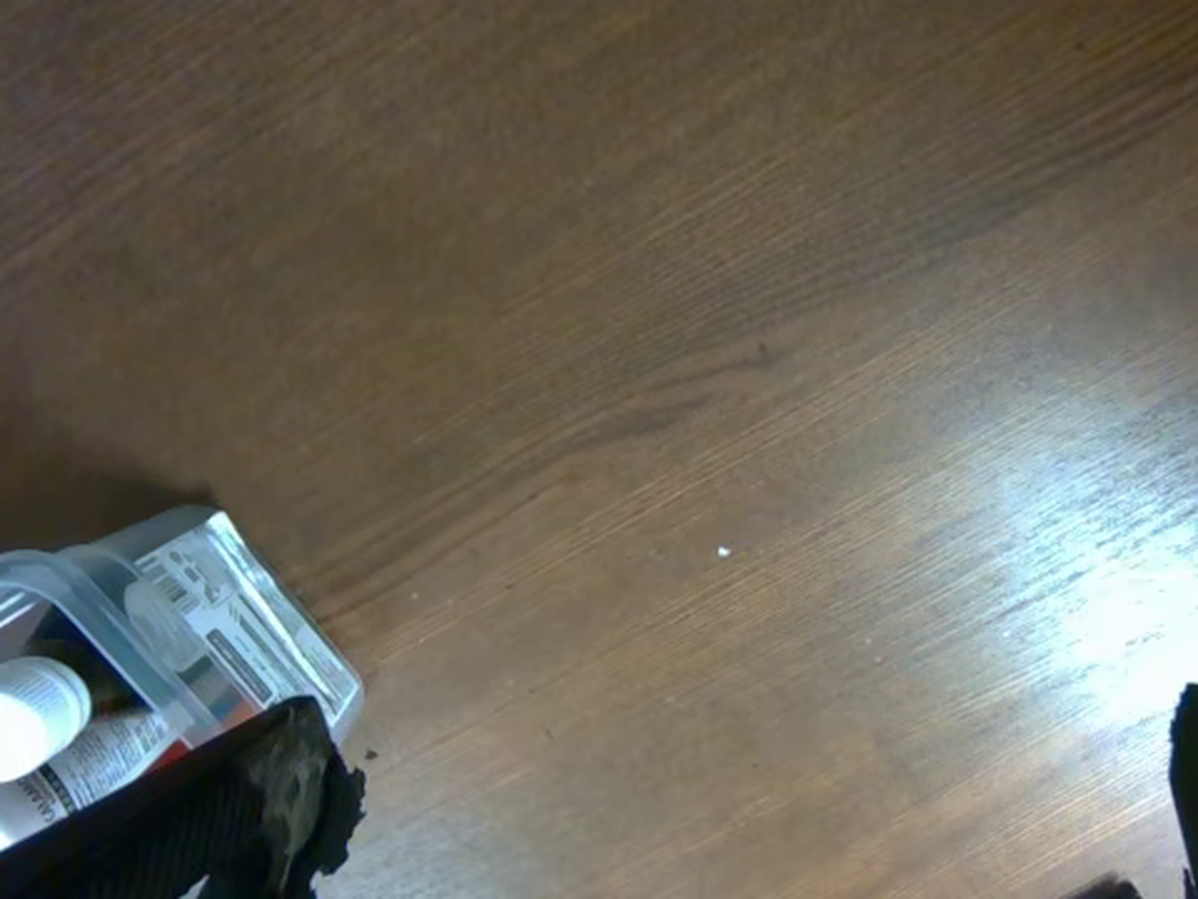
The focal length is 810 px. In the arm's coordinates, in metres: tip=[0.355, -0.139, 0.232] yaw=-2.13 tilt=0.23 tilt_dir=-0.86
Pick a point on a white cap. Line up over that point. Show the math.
White cap: pixel (16, 712)
Spot straight below the gripper: (683, 408)
Offset right in the image ≈ -0.186 m
Offset up in the image ≈ -0.065 m
Image right, in the arm's axes = (cos(yaw), sin(yaw)) = (cos(-2.13), sin(-2.13)) = (-0.531, -0.848)
Image up, in the arm's axes = (-sin(yaw), cos(yaw)) = (0.848, -0.531)
Move = offset right × image right + offset up × image up = -0.186 × (-0.531, -0.848) + (-0.065) × (0.848, -0.531) = (0.044, 0.192) m
Target = tip + move = (0.355, -0.139) + (0.044, 0.192) = (0.399, 0.053) m
Length of the move = √(0.044² + 0.192²) = 0.197 m
Already lined up (within 0.02 m)? 0.197 ≥ 0.02, so no
